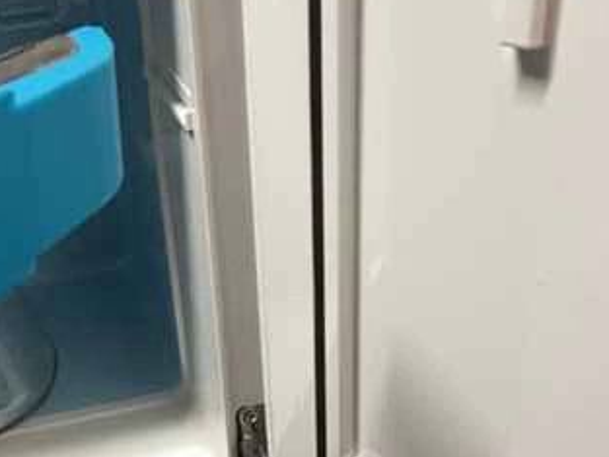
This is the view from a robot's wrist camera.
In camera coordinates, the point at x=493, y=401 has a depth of 9.2 in.
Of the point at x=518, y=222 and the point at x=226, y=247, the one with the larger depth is the point at x=226, y=247.
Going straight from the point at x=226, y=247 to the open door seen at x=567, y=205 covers 4.9 in.
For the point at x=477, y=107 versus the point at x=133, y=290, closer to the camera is the point at x=477, y=107.
